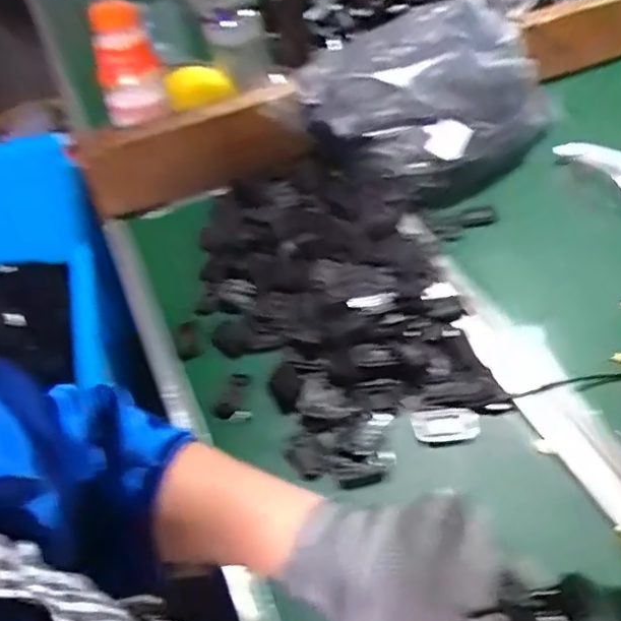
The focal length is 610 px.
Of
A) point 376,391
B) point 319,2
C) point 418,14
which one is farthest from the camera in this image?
point 319,2

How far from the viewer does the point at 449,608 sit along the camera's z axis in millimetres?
256

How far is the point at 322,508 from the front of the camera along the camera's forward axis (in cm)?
31.5

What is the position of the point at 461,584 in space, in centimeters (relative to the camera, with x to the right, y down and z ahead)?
(6.5, 11.8, 25.5)

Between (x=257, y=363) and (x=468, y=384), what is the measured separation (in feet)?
0.612

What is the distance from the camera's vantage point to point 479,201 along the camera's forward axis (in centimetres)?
67.7

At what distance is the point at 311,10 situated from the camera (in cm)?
97.3

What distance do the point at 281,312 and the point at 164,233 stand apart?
19.4 cm

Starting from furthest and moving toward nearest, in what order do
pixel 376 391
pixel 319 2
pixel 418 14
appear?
pixel 319 2, pixel 418 14, pixel 376 391

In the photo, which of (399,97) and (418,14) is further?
(418,14)

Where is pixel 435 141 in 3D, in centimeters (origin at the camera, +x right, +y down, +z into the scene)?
(13.5, -18.2, 65.5)

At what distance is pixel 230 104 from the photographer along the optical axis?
0.692 m

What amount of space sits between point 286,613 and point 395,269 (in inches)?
12.86

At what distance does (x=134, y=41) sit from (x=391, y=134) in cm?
29.4

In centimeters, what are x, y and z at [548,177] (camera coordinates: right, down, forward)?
(26.8, -15.0, 67.6)

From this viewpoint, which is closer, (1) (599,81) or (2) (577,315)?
(2) (577,315)

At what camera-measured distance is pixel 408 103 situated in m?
0.651

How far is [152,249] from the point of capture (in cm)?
67.2

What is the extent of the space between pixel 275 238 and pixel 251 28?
233mm

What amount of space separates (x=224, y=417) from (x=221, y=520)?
19.1cm

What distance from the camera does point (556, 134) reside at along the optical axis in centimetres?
73.2

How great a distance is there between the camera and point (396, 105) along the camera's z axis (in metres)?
0.650

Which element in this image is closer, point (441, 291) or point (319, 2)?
point (441, 291)
